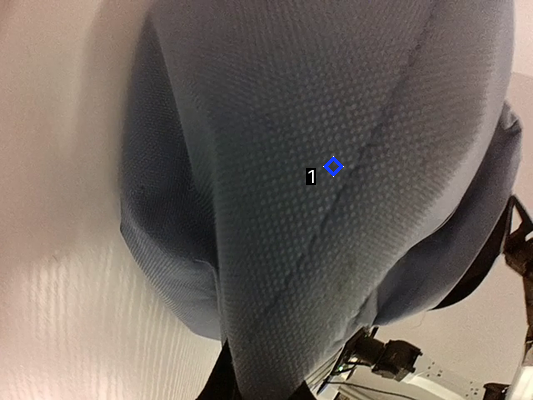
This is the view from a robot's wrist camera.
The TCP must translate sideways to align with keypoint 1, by 1.6 centimeters right.
